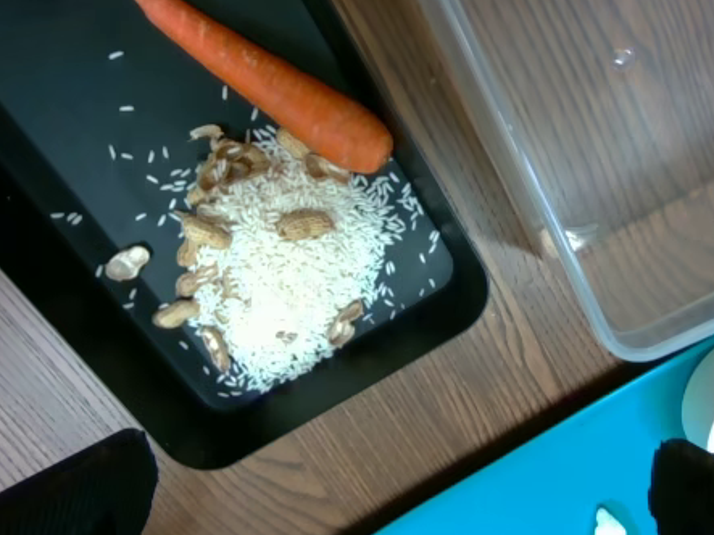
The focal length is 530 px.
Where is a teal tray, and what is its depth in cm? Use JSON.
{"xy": [516, 514], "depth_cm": 34.5}
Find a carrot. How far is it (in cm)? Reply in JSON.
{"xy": [340, 129], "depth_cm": 23.8}
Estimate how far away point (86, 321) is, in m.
0.262
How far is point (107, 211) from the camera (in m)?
0.264
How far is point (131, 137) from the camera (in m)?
0.255
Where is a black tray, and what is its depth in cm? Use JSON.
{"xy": [7, 81], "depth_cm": 24.4}
